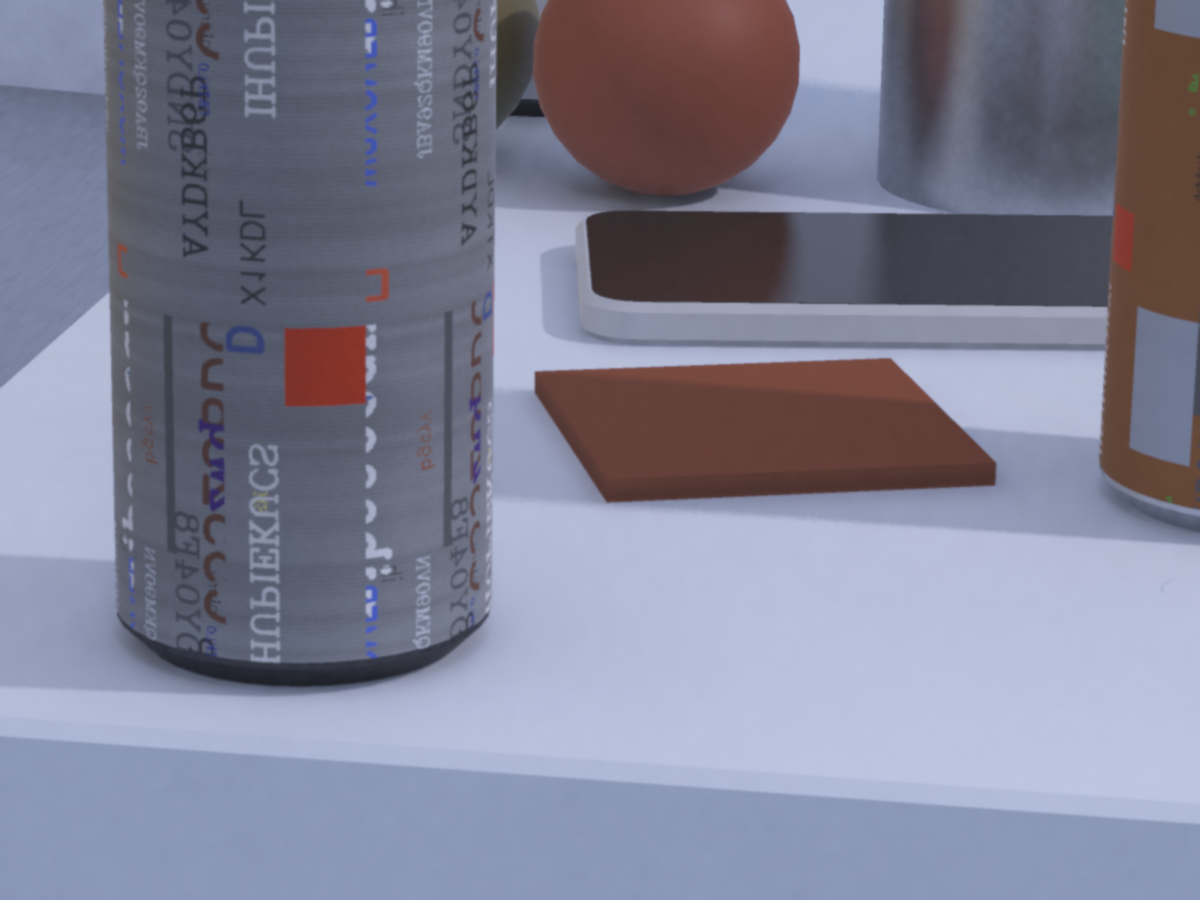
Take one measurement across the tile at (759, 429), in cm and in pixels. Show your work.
Real size ≈ 6.6 cm
Opposite edges: (564, 437), (955, 422)
Size in pixels = √((955 − 564)² + (437 − 422)²) = 391 px
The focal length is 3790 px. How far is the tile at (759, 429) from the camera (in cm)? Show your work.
Distance from the camera = focal length × real size / size in pixels = 3790 × 6.6 / 391 = 64.0 cm
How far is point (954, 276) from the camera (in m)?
0.71
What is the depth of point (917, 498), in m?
0.60
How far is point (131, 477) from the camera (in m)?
0.52
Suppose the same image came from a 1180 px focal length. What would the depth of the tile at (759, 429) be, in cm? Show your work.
Distance from the camera = focal length × real size / size in pixels = 1180 × 6.6 / 391 = 19.9 cm
